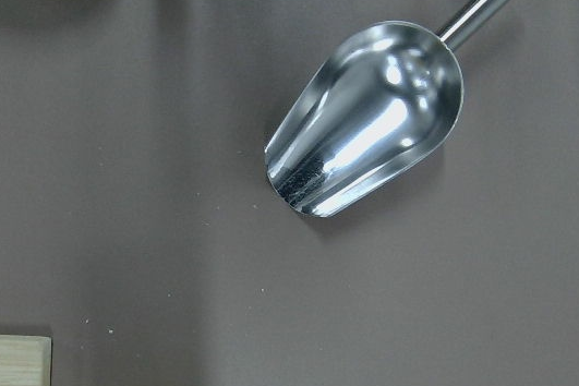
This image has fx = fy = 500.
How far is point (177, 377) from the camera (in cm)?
37.8
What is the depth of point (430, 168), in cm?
38.0
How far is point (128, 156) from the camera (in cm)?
38.6
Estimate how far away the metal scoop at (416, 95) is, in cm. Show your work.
True size ≈ 9.3 cm
Endpoints: (355, 35), (451, 130)
Size in the image = √((451 − 355)² + (130 − 35)²) = 135 px
Depth = focal length × true size ÷ size in the image = 500 × 9.3 ÷ 135 = 34.4 cm
